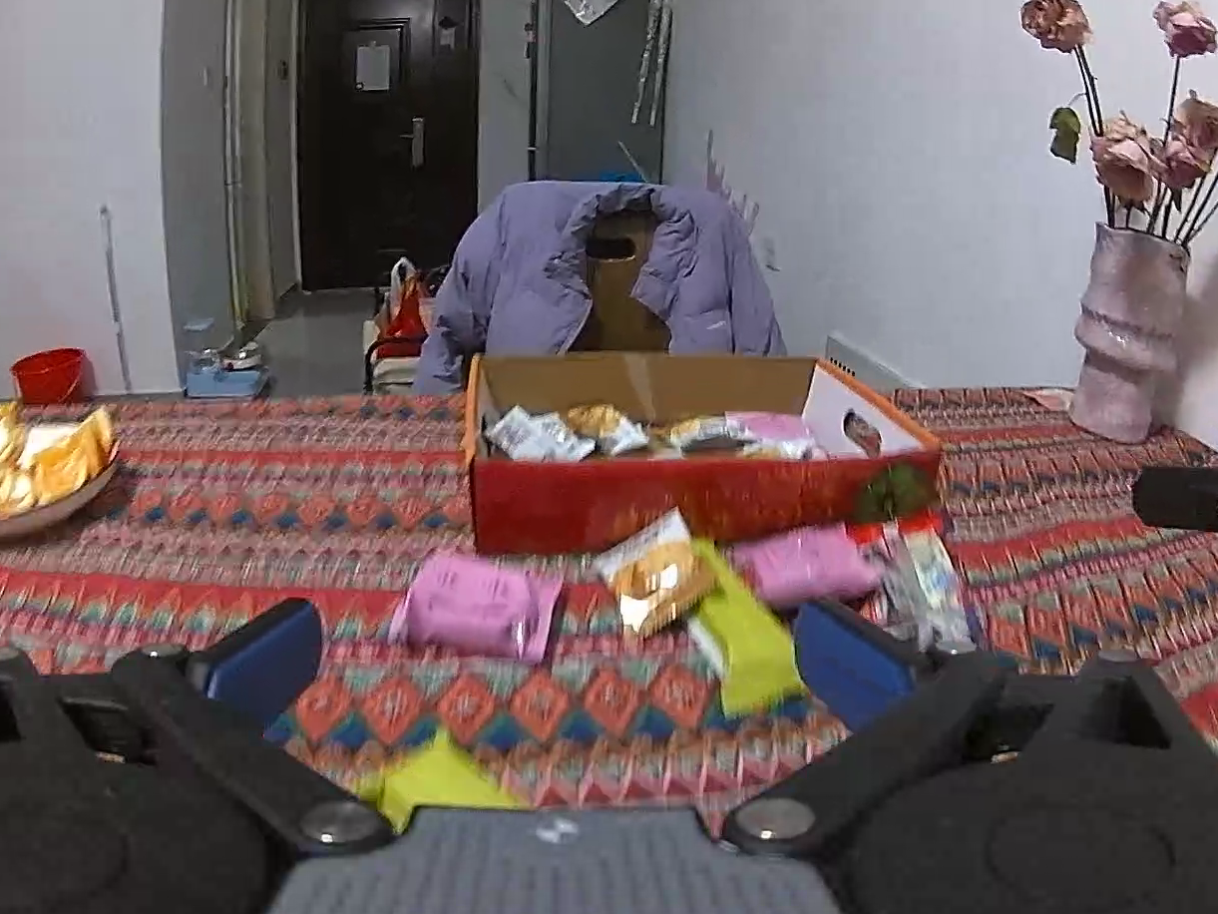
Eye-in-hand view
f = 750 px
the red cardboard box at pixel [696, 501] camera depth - 46.5 cm
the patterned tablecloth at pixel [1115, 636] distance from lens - 36.5 cm
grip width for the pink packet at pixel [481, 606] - 8.4 cm
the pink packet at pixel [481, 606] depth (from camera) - 38.2 cm
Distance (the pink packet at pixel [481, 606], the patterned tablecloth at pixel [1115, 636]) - 40.0 cm
